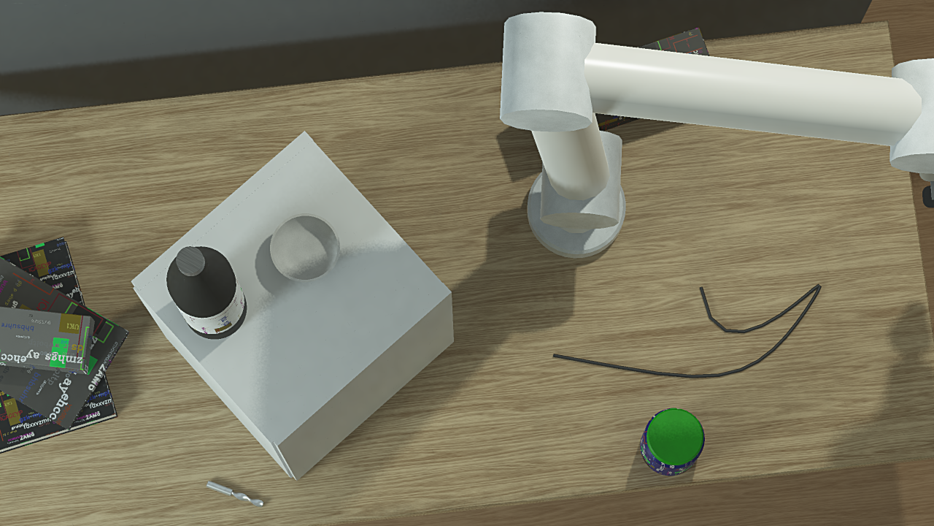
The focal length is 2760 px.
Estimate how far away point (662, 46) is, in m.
3.59
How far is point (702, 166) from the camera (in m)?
3.71
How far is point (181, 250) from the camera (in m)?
3.01
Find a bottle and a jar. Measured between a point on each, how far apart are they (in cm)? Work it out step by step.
Bottle: at (206, 292), depth ~ 308.6 cm
Jar: at (672, 441), depth ~ 353.1 cm
Offset in the image plane ~ 58.6 cm
Depth offset = 353.1 - 308.6 = 44.5 cm
Total distance = sqrt(offset in the image plane**2 + depth offset**2) = sqrt(58.6**2 + 44.5**2) = 73.6 cm
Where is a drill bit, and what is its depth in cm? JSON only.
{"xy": [231, 492], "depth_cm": 361.8}
